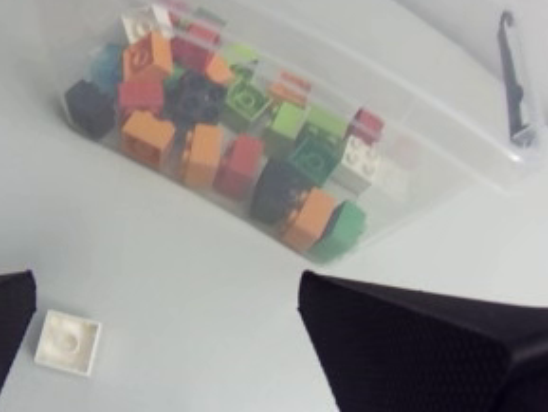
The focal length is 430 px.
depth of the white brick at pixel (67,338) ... 8.3 inches
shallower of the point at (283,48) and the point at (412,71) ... The point at (283,48)
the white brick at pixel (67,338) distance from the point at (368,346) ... 7.5 inches
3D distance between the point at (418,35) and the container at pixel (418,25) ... 0.3 inches
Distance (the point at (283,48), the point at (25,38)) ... 11.7 inches
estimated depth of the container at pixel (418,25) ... 11.4 inches
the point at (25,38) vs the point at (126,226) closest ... The point at (126,226)
